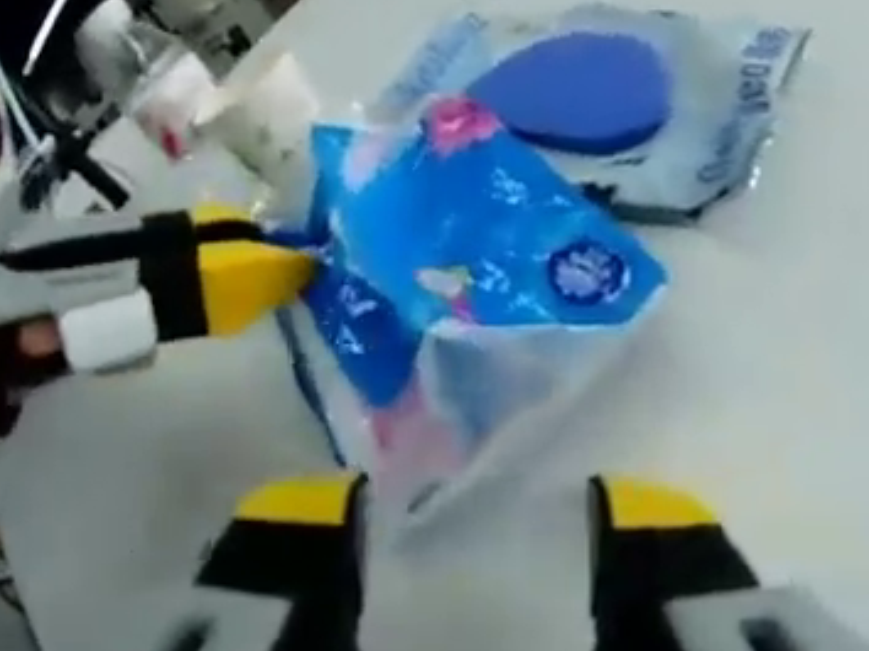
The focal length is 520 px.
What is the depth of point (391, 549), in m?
0.14
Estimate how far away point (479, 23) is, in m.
0.28
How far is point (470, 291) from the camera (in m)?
0.14
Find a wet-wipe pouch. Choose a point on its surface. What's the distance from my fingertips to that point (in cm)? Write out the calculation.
Where the fingertips would meet: at (513, 462), depth ~ 12.8 cm
Wet-wipe pouch: at (477, 293), depth ~ 13.4 cm
Ahead = object depth - fingertip depth = 13.4 - 12.8 = 0.6 cm
Right of the fingertips ~ -0.9 cm
Down from the fingertips ~ -4.5 cm
Total distance = sqrt(ahead**2 + right**2 + down**2) = sqrt(0.6**2 + (-0.9)**2 + (-4.5)**2) = 4.6 cm
